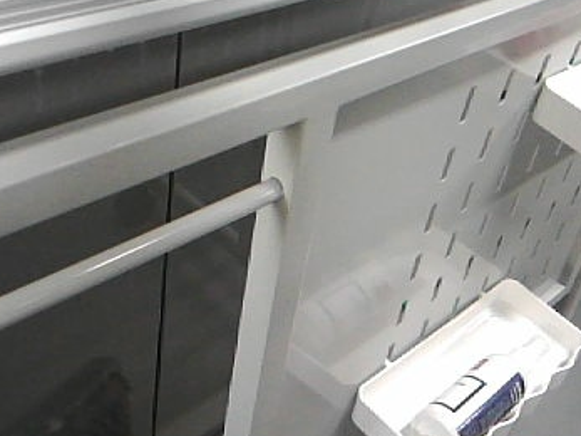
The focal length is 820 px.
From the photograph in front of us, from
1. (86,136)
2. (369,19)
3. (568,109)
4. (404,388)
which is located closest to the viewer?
(86,136)

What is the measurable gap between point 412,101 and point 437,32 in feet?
0.142

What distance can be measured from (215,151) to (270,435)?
241 millimetres

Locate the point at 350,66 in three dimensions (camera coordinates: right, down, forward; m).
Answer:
(0.025, -0.063, 0.341)

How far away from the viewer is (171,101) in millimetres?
296

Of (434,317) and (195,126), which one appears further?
(434,317)

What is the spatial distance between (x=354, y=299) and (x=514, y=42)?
0.585 ft

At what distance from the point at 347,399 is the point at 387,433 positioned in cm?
3.8

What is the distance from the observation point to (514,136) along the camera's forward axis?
0.541 meters

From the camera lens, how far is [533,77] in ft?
1.668

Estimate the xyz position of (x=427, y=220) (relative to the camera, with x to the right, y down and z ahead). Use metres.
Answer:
(0.086, 0.002, 0.515)

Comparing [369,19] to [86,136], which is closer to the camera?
[86,136]

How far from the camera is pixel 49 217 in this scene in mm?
272

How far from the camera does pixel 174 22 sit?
0.260 metres

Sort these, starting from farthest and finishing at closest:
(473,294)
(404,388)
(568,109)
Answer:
(473,294)
(404,388)
(568,109)

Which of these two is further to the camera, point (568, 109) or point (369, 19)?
point (568, 109)

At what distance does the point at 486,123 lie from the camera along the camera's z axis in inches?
19.45

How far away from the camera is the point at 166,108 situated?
11.51 inches

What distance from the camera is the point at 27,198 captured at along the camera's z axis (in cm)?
26.1

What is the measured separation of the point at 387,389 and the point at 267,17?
14.08 inches

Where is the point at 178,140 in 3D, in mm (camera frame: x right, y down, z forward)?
(-39, -27, 292)

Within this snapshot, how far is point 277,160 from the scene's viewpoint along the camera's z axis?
1.169 feet

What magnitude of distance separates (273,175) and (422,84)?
0.325 ft
